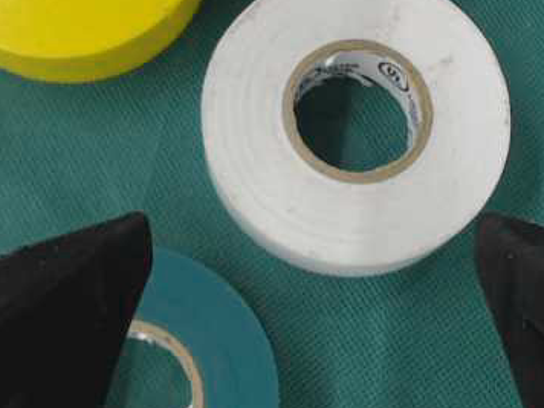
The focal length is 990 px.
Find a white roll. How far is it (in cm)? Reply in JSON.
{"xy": [367, 25], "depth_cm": 24.5}
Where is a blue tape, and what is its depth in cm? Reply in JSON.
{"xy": [187, 300], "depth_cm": 22.6}
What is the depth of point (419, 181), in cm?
23.6
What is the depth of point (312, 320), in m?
0.245
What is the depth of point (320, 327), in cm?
24.4
